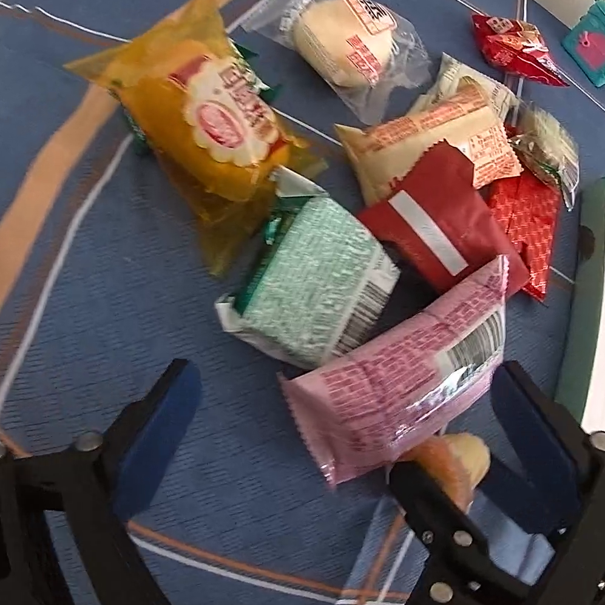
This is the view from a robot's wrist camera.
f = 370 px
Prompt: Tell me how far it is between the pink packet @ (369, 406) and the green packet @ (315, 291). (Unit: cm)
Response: 4.7

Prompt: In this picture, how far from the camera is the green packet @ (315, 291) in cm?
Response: 13.6

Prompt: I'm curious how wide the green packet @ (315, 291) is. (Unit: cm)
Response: 5.3

